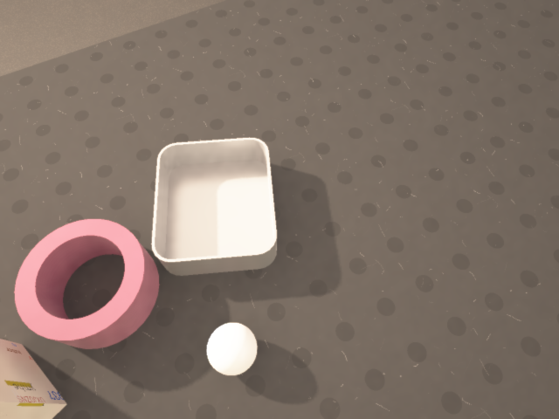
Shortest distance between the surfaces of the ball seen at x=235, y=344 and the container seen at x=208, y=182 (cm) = 5.6
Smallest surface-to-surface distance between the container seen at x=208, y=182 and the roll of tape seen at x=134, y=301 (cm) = 0.7
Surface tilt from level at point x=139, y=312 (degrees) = 90
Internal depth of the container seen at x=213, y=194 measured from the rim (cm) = 3.8
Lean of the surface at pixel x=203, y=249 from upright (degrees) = 90
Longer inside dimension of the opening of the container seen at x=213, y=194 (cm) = 13.0
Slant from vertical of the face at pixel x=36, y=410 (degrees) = 0
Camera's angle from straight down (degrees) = 28
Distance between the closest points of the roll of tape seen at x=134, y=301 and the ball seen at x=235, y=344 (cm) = 6.8
